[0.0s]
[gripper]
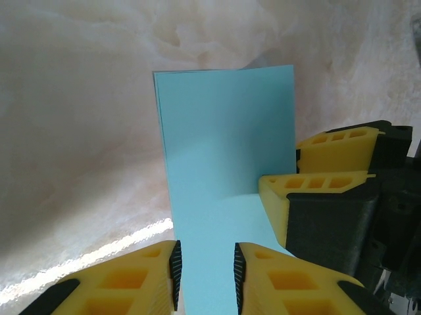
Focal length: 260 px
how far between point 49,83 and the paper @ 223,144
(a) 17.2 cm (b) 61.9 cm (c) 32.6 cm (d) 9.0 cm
(d)
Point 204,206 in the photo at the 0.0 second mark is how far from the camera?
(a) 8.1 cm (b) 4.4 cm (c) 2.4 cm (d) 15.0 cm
(d)
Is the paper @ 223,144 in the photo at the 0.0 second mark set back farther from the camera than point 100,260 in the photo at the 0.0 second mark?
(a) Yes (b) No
(a)
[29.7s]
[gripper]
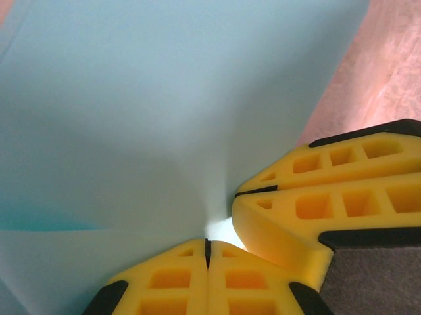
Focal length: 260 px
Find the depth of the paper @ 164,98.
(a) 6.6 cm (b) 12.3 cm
(a)
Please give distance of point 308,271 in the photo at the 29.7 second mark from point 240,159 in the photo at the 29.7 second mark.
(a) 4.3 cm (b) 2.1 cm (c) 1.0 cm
(a)
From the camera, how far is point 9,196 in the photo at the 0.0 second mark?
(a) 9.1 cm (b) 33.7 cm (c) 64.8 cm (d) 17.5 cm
(a)
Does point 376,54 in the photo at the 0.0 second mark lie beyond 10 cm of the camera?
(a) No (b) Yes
(b)
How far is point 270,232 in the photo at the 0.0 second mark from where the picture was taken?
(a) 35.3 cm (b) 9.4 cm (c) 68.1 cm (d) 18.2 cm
(d)
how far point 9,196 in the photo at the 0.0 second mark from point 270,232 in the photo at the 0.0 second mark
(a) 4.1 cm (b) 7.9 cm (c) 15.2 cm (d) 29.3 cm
(c)
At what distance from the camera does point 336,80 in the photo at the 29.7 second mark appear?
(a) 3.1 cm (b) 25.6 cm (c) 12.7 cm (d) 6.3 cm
(c)
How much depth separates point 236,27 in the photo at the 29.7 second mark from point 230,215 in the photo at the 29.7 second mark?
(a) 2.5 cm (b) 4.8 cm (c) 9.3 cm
(a)
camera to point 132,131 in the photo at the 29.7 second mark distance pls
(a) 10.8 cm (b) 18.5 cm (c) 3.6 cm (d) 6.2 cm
(d)
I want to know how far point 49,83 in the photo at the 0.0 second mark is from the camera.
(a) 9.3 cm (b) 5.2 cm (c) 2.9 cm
(a)
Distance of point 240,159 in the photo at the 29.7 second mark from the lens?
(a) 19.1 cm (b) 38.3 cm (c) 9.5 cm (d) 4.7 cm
(c)
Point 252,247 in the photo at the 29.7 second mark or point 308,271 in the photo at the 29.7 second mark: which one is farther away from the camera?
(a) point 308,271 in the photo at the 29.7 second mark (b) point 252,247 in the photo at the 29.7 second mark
(b)
